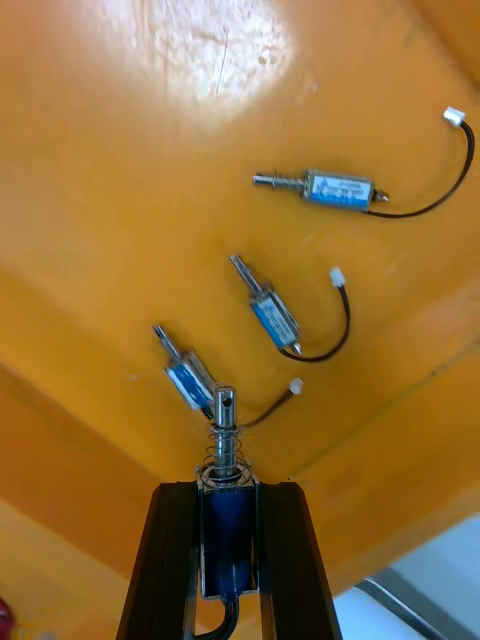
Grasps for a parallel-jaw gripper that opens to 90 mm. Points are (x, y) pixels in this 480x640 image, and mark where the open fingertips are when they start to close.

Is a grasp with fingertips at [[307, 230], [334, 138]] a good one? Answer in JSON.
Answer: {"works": true}

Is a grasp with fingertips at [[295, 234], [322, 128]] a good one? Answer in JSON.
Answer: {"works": true}

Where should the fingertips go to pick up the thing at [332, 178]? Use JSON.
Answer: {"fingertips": [[300, 222], [319, 143]]}

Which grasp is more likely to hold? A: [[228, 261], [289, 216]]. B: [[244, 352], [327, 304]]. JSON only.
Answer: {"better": "B", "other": "misses"}

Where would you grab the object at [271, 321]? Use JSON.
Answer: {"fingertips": [[237, 318], [297, 281]]}

